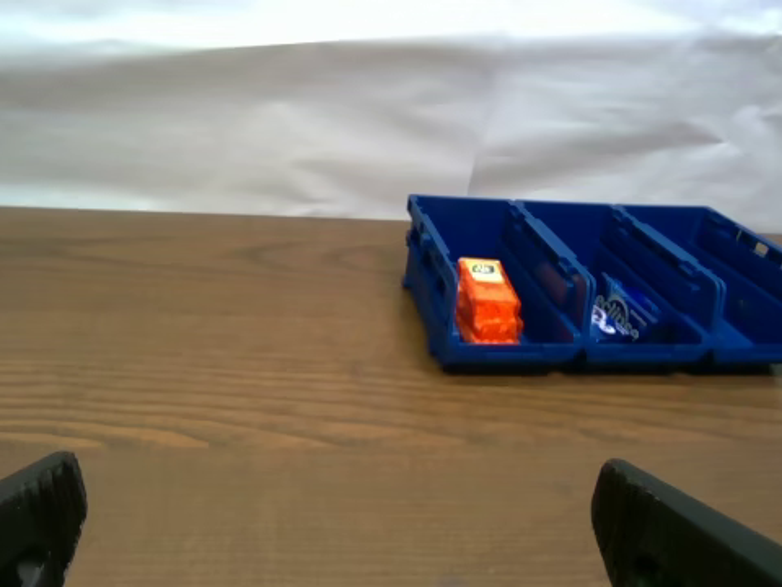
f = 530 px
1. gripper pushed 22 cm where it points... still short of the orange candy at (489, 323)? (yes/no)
yes
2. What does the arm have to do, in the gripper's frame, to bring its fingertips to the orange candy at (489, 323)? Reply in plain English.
Measured from the fingertips in the gripper frame, the orange candy at (489, 323) lies 106 mm to the right, 127 mm down and 290 mm forward.
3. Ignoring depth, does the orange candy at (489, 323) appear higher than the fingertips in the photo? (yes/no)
Yes.
